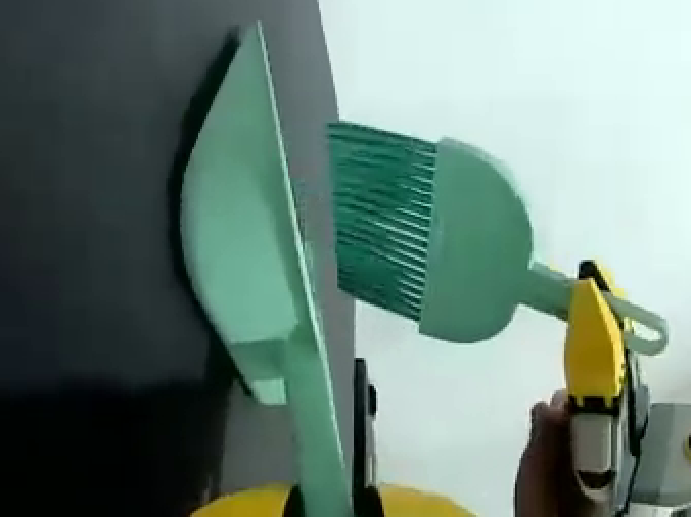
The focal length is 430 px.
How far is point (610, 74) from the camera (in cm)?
52.1
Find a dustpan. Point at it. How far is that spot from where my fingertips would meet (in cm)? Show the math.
Where the fingertips would meet: at (321, 461), depth ≈ 12.4 cm
Dustpan: at (242, 236), depth ≈ 11.8 cm
Ahead = object depth − fingertip depth = 11.8 − 12.4 = -0.6 cm
Right of the fingertips ≈ -2.2 cm
Down from the fingertips ≈ -6.7 cm
Total distance = √(ahead² + right² + down²) = √((-0.6)² + (-2.2)² + (-6.7)²) = 7.1 cm
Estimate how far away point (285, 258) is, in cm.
12.0
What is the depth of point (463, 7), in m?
0.475
